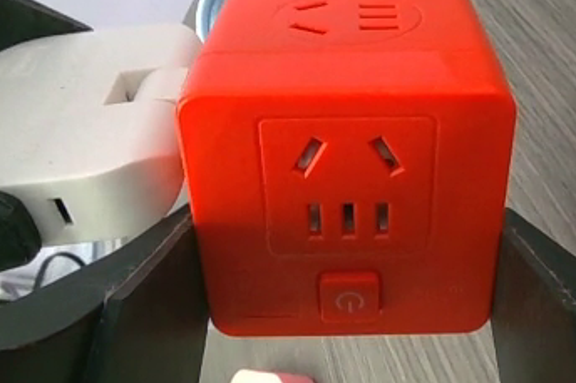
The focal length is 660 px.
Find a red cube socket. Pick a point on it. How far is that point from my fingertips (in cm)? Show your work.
Where the fingertips would meet: at (351, 220), depth ≈ 14.9 cm
Red cube socket: at (349, 107), depth ≈ 11.0 cm
Forward = object depth - fingertip depth = 11.0 - 14.9 = -3.9 cm
Right of the fingertips ≈ 0.0 cm
Down from the fingertips ≈ -2.4 cm
Straight-line distance = sqrt(forward^2 + right^2 + down^2) = sqrt((-3.9)^2 + 0.0^2 + (-2.4)^2) = 4.6 cm
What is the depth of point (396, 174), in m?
0.12
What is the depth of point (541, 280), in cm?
10.2
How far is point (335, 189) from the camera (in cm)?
11.8
